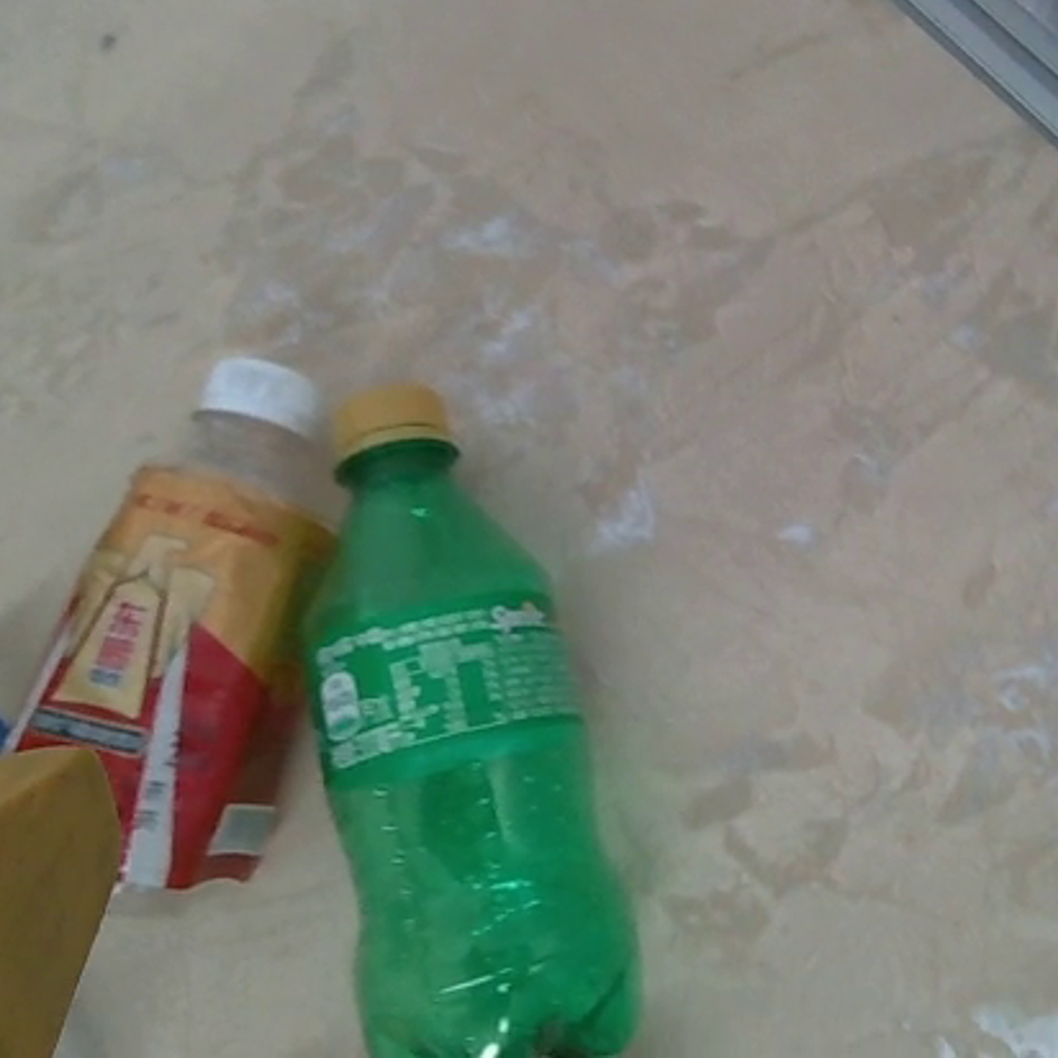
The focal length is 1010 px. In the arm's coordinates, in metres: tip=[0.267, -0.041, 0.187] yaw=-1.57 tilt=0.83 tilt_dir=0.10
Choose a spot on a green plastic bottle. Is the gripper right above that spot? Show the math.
Green plastic bottle: pixel (466, 802)
Where the gripper would land: (696, 810)
Error right in the picture ≈ -0.045 m
Error up in the picture ≈ 0.001 m
Picture right, in the arm's axes = (cos(yaw), sin(yaw)) = (cos(-1.57), sin(-1.57)) = (0.001, -1.000)
Picture up, in the arm's axes = (-sin(yaw), cos(yaw)) = (1.000, 0.001)
Move = error right × picture right + error up × picture up = -0.045 × (0.001, -1.000) + 0.001 × (1.000, 0.001) = (0.001, 0.045) m
Target = tip + move = (0.267, -0.041) + (0.001, 0.045) = (0.268, 0.004) m
Length of the move = √(0.001² + 0.045²) = 0.045 m
Lined up (within 0.02 m)? 0.045 ≥ 0.02, so no
